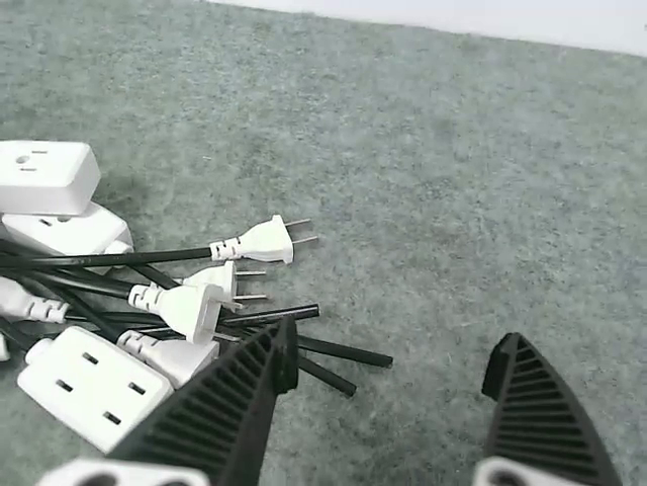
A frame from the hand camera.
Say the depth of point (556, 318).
214 millimetres.
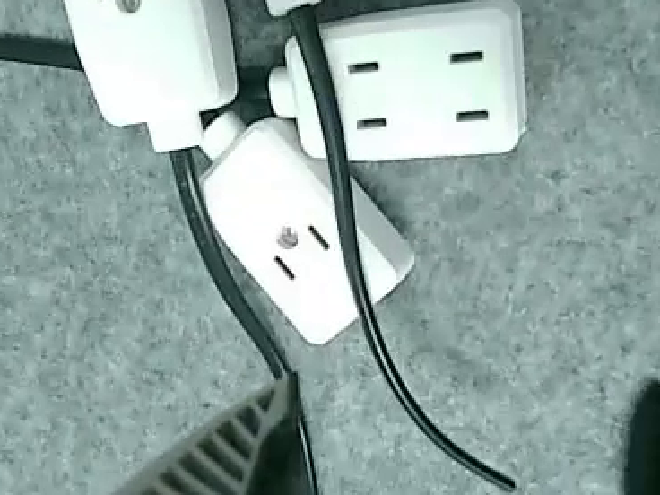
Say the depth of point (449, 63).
164 millimetres.
